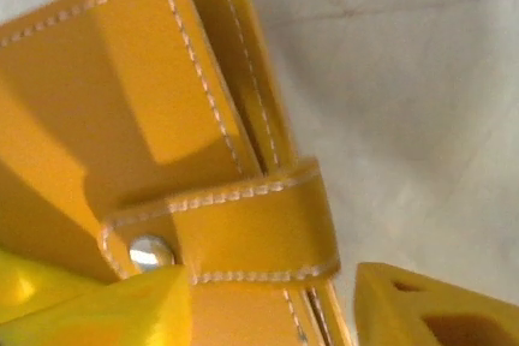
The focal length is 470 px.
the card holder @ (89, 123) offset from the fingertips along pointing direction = 1.5 centimeters.
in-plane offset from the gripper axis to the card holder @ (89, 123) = Left by 3.6 centimeters, up by 2.9 centimeters.
